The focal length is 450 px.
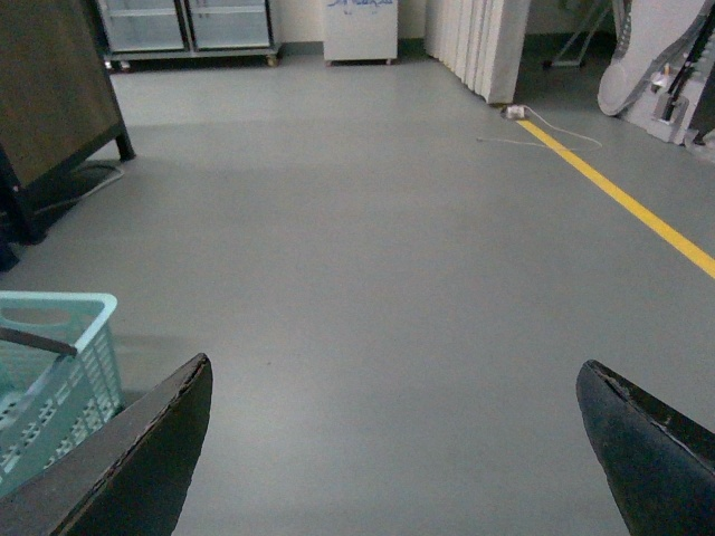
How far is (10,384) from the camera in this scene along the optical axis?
2.276ft

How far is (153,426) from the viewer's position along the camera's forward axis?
0.075 m

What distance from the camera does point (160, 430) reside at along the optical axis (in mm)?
76

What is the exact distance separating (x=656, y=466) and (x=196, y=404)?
85 millimetres

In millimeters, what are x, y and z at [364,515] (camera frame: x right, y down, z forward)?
(9, 323, 589)

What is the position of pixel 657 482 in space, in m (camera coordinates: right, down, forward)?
(0.052, 0.036, 0.077)

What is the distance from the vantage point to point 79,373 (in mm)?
604

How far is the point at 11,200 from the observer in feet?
3.641

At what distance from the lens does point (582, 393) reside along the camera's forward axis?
3.88 inches

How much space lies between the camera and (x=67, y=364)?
22.42 inches

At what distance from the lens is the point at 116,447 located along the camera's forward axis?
0.229 feet

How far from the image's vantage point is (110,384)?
0.682 meters

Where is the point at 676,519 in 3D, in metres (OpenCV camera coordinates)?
(0.053, 0.041, 0.073)
